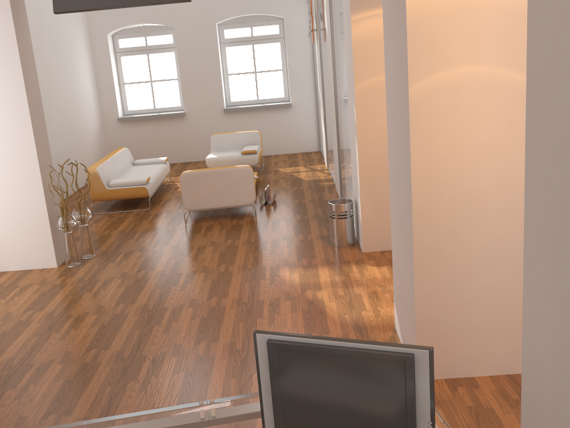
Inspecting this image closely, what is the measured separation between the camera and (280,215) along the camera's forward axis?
24.4 ft

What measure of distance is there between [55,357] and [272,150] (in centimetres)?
807

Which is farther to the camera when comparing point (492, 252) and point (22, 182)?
point (22, 182)

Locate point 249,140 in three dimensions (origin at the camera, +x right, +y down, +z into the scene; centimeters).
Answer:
(-63, -132, 1051)

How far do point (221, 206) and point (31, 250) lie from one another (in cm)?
228

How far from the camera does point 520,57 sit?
10.2ft

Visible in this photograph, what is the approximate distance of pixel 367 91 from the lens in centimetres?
546

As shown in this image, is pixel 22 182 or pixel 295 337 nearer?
pixel 295 337

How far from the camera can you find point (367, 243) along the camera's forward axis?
5.84m

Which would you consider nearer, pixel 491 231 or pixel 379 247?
pixel 491 231

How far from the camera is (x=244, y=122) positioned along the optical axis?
1168 centimetres

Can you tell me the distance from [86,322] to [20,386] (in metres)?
0.95

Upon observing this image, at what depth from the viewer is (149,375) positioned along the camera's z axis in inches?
153

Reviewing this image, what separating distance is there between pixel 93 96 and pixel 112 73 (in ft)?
2.05

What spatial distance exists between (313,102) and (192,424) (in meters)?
10.0

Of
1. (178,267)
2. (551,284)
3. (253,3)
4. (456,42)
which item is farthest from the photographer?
(253,3)

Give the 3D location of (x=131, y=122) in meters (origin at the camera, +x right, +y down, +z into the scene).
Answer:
(-3.06, -1.83, 11.65)

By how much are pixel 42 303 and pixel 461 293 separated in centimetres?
364

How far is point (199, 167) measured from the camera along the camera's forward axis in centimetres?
1116

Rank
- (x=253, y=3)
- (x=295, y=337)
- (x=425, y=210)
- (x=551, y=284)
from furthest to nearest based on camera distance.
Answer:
1. (x=253, y=3)
2. (x=425, y=210)
3. (x=295, y=337)
4. (x=551, y=284)

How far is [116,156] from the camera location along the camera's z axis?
30.1 feet

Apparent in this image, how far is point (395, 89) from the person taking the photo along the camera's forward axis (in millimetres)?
3515

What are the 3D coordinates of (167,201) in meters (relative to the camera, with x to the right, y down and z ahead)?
(-1.73, -0.18, 8.65)
